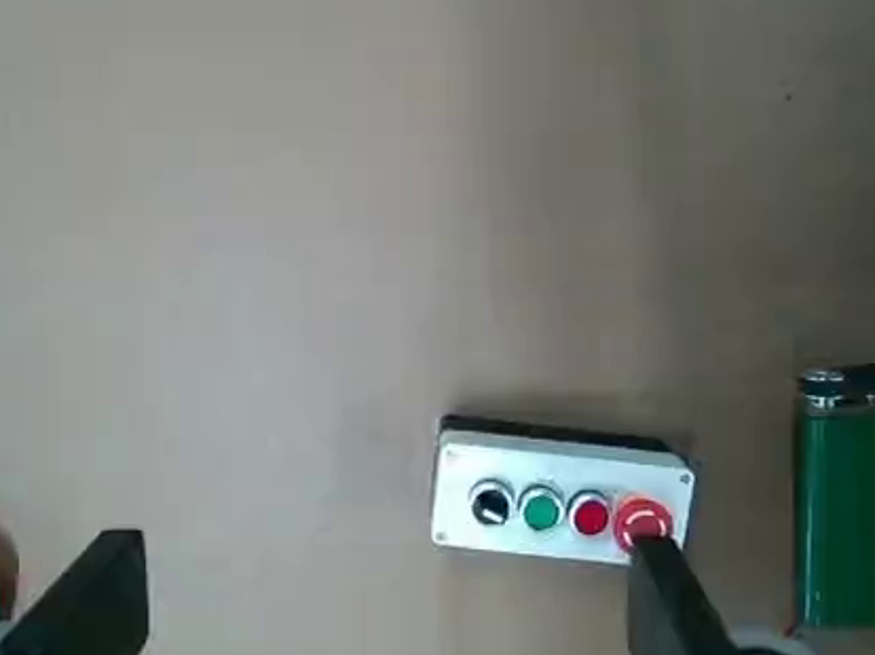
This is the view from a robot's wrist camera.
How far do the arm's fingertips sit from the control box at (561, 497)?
407 mm away.
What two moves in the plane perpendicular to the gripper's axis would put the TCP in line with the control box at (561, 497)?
Move 84 mm to the right and 141 mm down.
